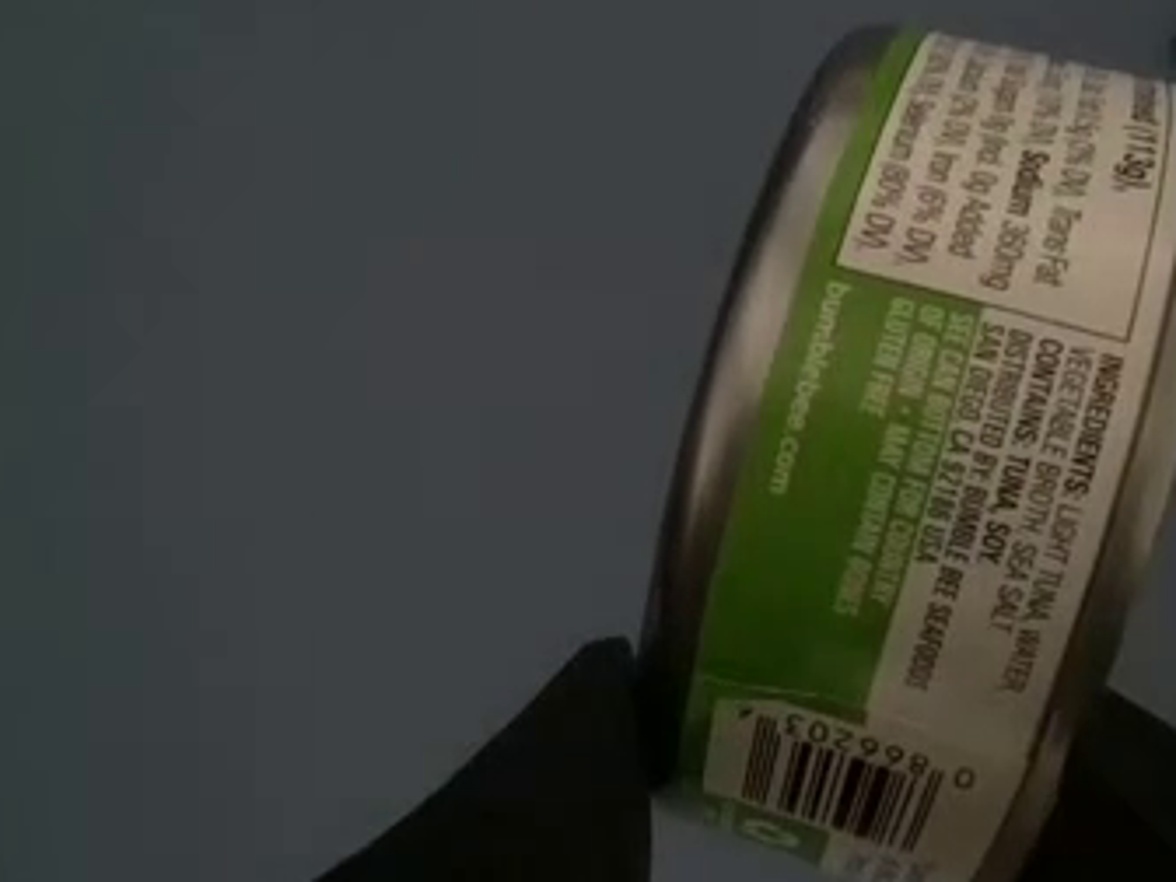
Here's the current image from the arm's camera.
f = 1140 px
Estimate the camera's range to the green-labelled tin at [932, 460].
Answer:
About 80 millimeters
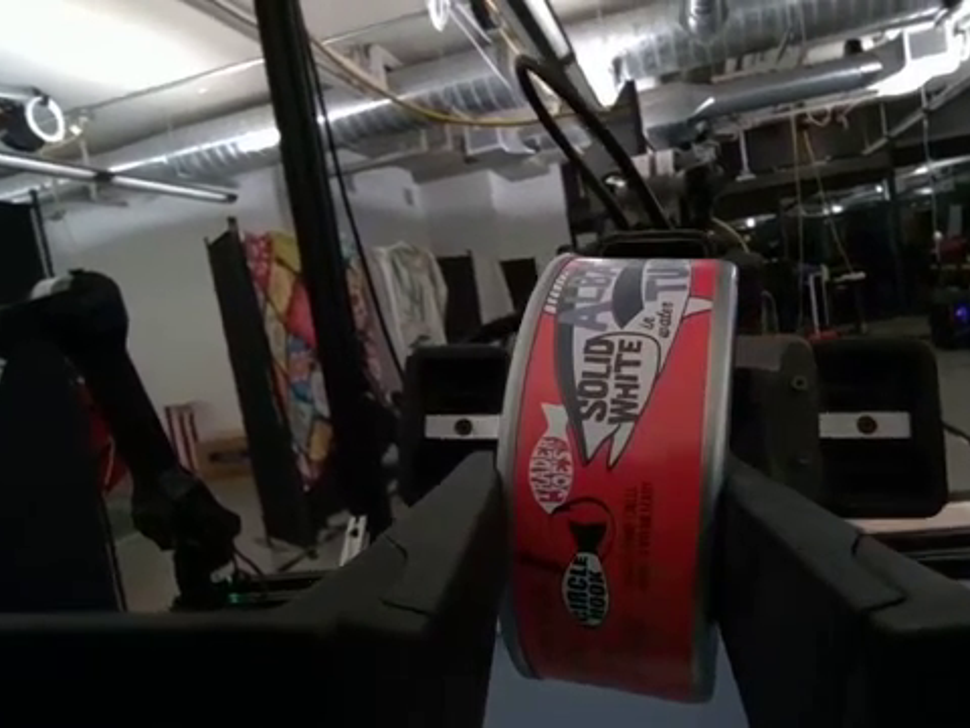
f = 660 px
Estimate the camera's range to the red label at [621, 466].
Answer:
About 92 millimeters
